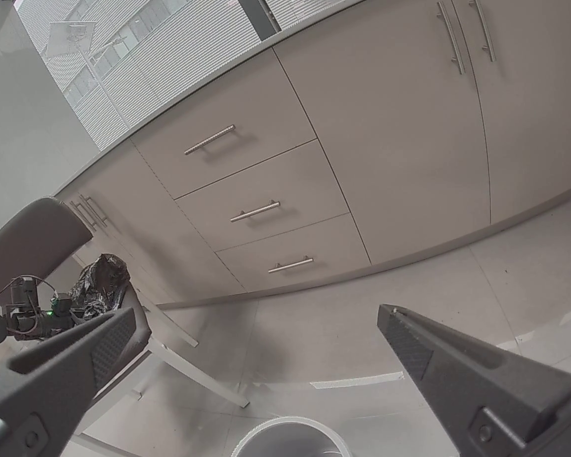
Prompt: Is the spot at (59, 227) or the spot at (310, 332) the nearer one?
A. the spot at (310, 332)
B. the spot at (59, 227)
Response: B

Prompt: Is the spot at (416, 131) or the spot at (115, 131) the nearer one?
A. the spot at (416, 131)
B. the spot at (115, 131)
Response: A

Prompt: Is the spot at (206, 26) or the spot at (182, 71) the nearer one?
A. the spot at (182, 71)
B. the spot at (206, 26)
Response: B

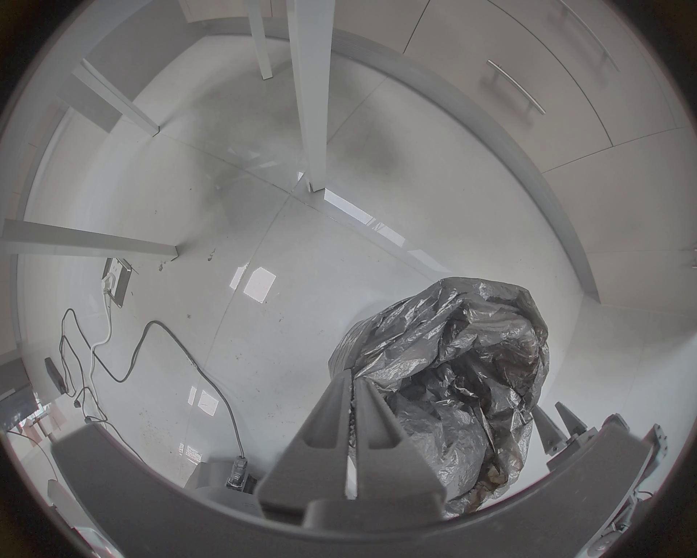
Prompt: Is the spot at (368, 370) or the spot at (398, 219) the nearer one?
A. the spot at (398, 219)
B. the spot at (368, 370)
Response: B

